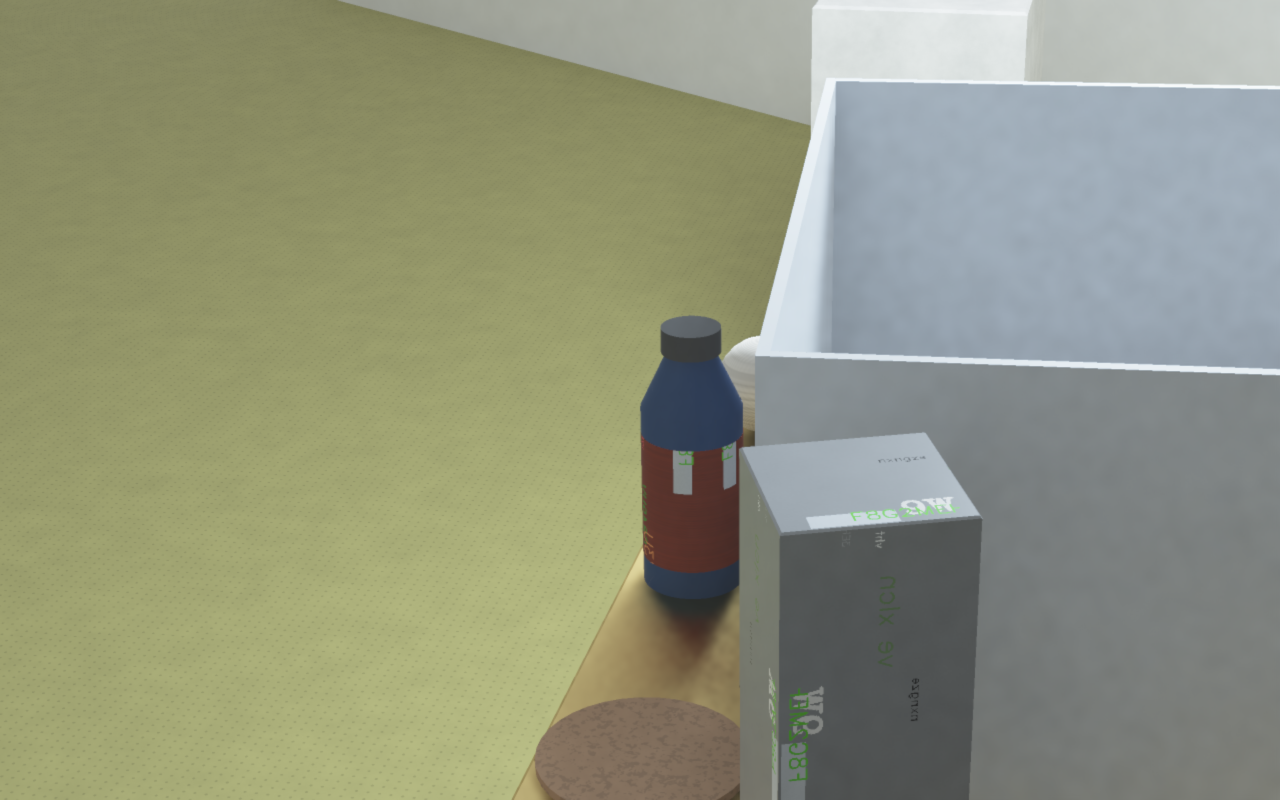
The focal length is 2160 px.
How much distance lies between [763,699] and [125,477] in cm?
247.7

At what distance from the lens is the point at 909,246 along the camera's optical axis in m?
1.195

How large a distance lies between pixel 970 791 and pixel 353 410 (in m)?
2.490

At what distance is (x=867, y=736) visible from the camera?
715 mm

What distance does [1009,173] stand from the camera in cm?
117.0

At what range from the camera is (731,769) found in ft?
3.085

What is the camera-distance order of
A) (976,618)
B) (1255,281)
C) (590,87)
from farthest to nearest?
(590,87)
(1255,281)
(976,618)

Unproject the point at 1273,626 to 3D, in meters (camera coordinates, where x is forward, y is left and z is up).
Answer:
(0.820, -0.241, -0.086)

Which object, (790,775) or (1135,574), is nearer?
(790,775)

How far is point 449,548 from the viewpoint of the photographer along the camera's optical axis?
2860mm

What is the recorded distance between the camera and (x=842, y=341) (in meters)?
1.223

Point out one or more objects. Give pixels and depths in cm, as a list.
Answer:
- bottle [691, 465]: 106.1 cm

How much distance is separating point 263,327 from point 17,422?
491 mm

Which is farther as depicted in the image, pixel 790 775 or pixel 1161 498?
pixel 1161 498

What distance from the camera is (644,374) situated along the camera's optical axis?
11.140 feet

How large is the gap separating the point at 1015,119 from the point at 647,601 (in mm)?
328

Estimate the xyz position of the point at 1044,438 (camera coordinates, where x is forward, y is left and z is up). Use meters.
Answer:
(0.803, -0.151, -0.014)

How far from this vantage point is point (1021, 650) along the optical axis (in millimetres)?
840
